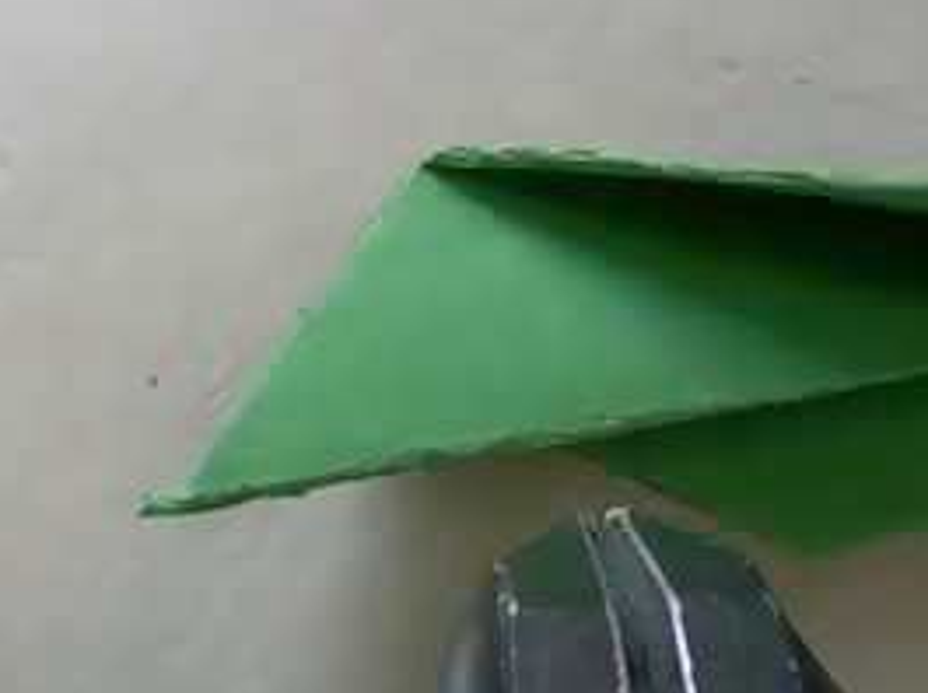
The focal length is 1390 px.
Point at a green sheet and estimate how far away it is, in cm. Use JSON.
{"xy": [544, 299], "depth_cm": 12.6}
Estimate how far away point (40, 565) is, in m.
0.14
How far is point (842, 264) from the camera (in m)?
0.14
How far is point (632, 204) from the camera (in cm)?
14.2
